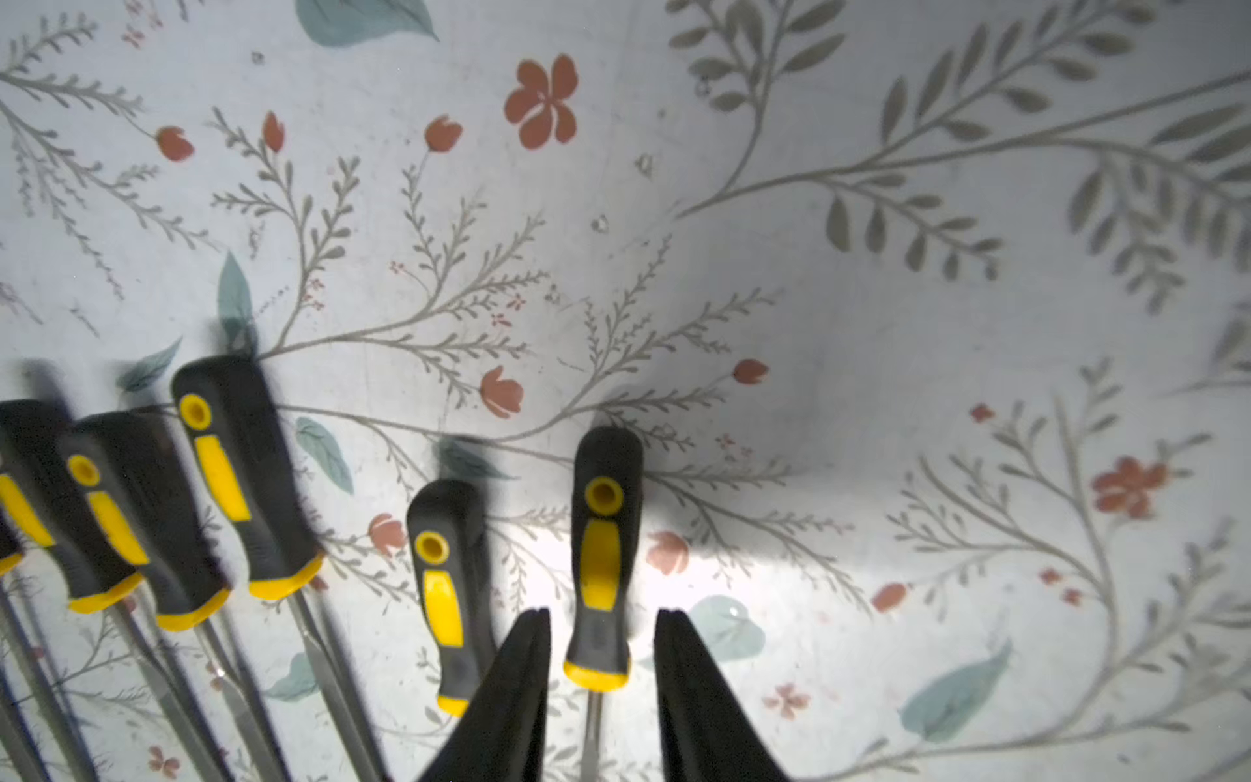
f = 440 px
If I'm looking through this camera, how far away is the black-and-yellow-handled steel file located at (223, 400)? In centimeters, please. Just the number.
10.8
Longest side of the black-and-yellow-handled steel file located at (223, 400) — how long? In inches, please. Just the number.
2.4
